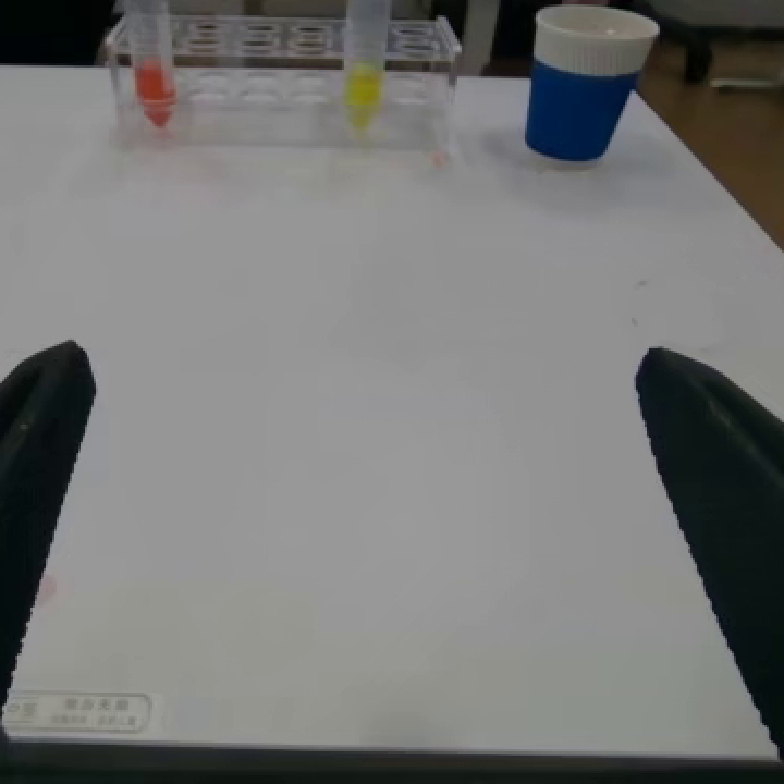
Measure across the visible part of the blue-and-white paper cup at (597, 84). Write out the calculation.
Real size ≈ 6.5 cm
Edges: (533, 79), (633, 88)
Size in pixels = sqrt((633 - 533)^2 + (88 - 79)^2) = 100 px
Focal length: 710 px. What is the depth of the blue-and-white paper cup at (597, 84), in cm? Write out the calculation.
Depth = focal length * real size / size in pixels = 710 * 6.5 / 100 = 46.1 cm
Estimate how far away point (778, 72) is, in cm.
286.3
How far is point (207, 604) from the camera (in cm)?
24.8
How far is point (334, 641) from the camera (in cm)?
23.9
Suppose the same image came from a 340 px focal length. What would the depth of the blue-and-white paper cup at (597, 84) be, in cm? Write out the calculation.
Depth = focal length * real size / size in pixels = 340 * 6.5 / 100 = 22.1 cm
